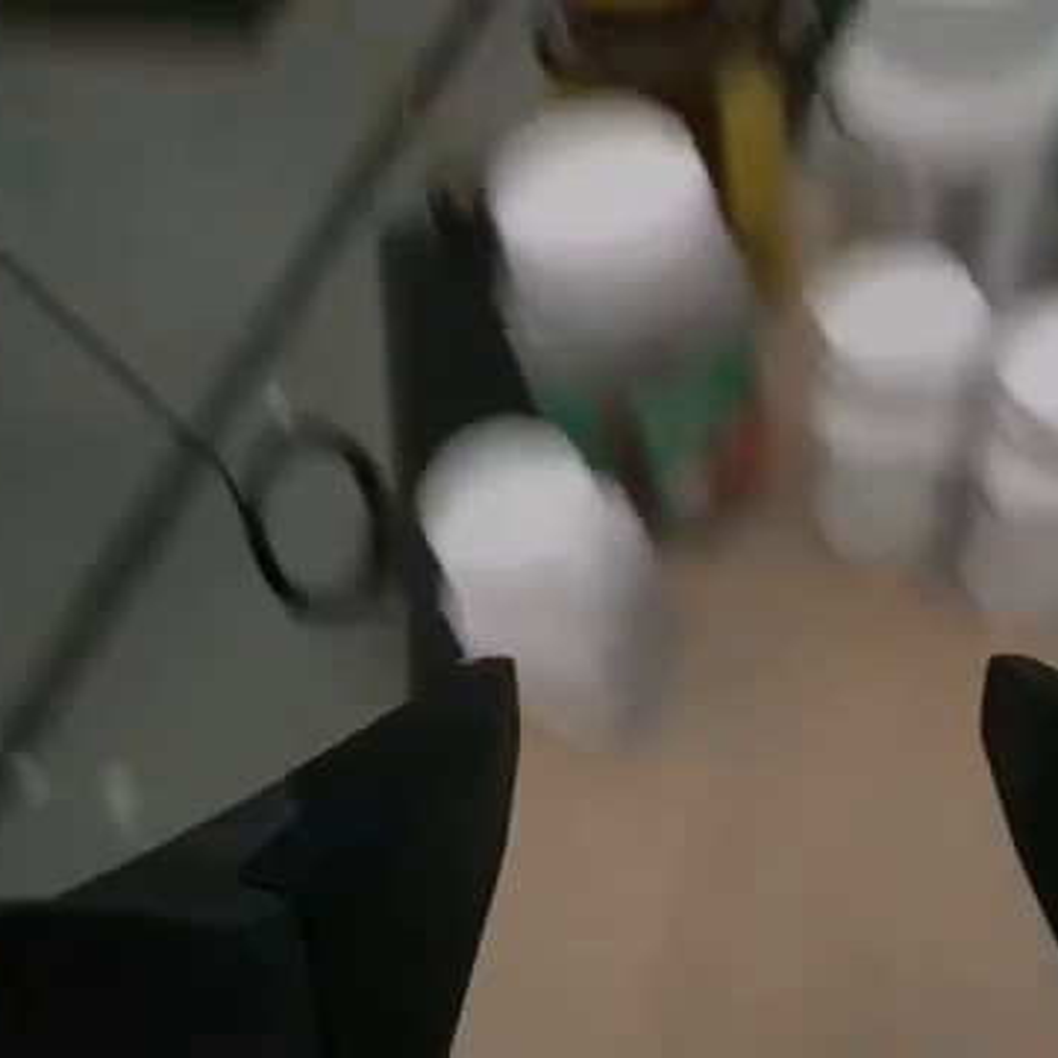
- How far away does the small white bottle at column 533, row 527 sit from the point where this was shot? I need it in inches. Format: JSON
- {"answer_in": 8.0}
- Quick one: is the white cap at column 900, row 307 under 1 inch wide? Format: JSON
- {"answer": false}
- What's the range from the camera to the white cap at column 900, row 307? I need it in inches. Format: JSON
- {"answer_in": 8.7}
